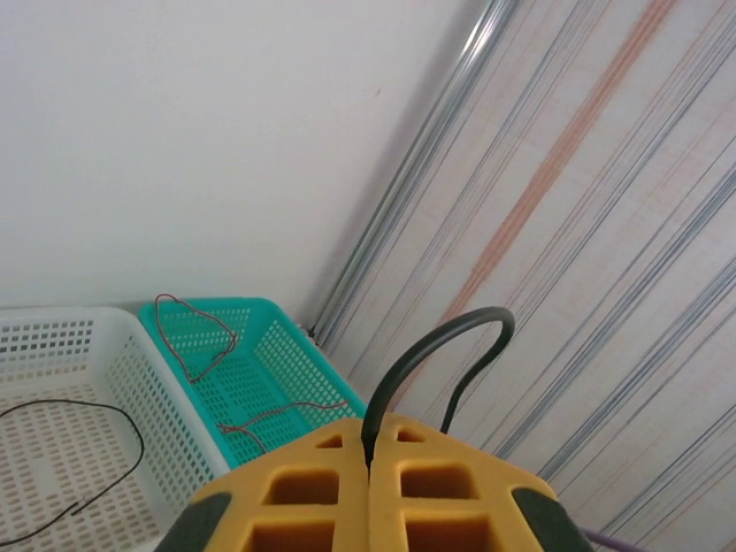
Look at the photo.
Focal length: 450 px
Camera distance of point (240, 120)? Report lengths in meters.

Somewhere near 0.698 meters.

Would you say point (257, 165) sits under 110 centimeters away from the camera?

yes

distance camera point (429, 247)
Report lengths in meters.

Estimated at 0.902 meters.

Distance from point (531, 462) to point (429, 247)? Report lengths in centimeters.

approx 43.1 centimeters

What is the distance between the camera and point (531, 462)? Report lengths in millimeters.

Approximately 765 millimeters.

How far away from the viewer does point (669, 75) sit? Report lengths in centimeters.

I'd estimate 65.3 centimeters.

